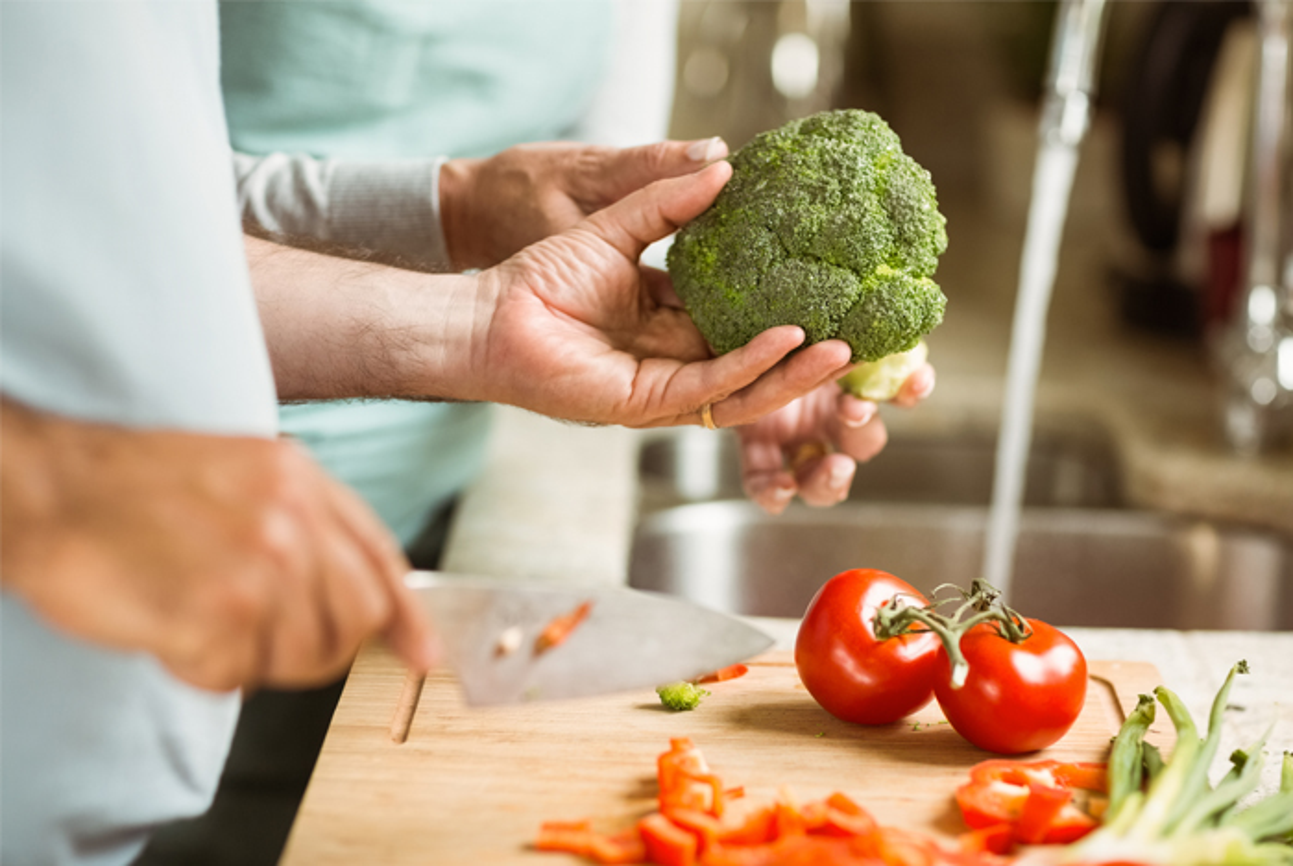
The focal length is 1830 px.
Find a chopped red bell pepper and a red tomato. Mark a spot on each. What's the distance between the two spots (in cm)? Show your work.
Chopped red bell pepper: pixel (1031, 798), depth ≈ 82.1 cm
Red tomato: pixel (861, 654), depth ≈ 89.5 cm
Gap in the image plane ≈ 8.7 cm
Depth gap = 89.5 - 82.1 = 7.4 cm
Total distance = √(gap in the image plane² + depth gap²) = √(8.7² + 7.4²) = 11.4 cm
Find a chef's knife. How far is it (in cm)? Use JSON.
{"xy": [586, 652], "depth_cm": 79.5}
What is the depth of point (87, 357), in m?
0.738
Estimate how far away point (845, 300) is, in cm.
89.8
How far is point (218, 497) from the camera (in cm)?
66.7
